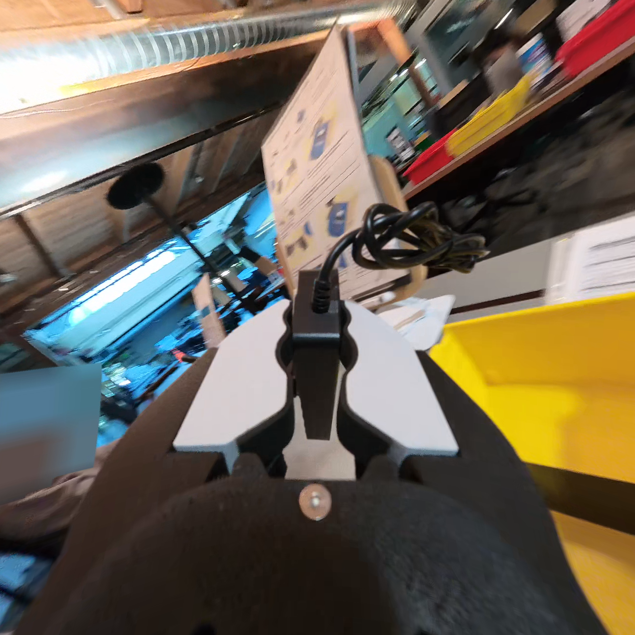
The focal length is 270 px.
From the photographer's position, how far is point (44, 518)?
0.894 meters

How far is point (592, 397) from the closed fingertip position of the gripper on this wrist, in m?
0.317

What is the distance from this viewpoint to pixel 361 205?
432 mm

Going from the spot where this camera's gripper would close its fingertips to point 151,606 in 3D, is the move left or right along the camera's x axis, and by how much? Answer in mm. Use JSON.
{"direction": "left", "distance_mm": 24}

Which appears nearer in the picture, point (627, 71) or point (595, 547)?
point (595, 547)

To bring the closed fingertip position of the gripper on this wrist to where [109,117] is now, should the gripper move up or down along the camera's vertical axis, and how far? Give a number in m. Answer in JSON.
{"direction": "up", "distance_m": 1.700}

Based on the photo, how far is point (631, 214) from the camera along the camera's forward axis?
1.366ft

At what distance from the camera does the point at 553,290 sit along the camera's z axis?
40.4cm

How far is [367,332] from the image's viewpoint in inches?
4.13

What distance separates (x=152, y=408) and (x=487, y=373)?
376 mm

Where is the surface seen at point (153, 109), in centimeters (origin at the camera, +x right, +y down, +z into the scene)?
(-153.9, -195.6, 250.7)

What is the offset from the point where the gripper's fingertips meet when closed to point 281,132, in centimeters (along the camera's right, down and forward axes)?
(-7.9, -40.4, 44.6)

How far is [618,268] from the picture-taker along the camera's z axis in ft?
1.185

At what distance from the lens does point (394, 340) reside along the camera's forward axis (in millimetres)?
101

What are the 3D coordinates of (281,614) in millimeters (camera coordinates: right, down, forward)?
(-5, 43, 38)

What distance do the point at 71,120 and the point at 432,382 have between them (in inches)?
127.61

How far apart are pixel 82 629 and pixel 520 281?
59.3cm

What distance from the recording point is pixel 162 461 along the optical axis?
6.0 cm

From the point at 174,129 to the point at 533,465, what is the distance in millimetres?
3419

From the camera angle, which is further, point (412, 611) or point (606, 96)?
point (606, 96)

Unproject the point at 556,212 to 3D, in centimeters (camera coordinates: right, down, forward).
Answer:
(162.7, -71.4, 181.7)

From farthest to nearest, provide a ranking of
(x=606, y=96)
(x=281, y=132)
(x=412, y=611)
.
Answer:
(x=606, y=96)
(x=281, y=132)
(x=412, y=611)

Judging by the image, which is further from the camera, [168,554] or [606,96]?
[606,96]

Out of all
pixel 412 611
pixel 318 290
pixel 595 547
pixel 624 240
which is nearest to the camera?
pixel 412 611

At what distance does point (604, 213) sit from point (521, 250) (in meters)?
1.637

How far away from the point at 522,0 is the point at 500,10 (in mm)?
1344

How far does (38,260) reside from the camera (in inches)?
174.61
